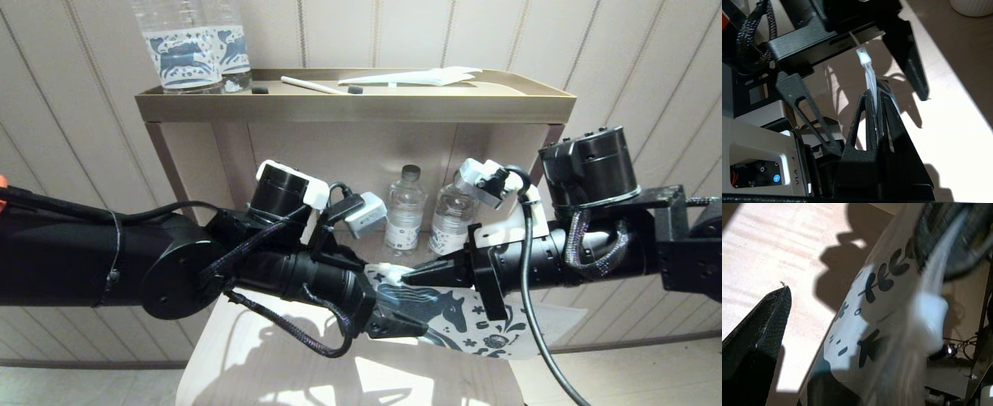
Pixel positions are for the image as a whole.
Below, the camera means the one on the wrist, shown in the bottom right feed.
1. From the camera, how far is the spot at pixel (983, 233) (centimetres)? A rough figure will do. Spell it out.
Eight centimetres.
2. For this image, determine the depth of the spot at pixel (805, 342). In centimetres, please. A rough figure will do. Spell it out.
Twenty-three centimetres.
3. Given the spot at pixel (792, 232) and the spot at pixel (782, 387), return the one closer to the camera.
The spot at pixel (782, 387).
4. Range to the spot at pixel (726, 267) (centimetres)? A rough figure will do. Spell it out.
Twenty-four centimetres.
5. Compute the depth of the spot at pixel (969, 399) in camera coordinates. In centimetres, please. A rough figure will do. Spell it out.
Thirty-nine centimetres.
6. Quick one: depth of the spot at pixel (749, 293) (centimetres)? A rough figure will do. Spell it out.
Twenty-four centimetres.
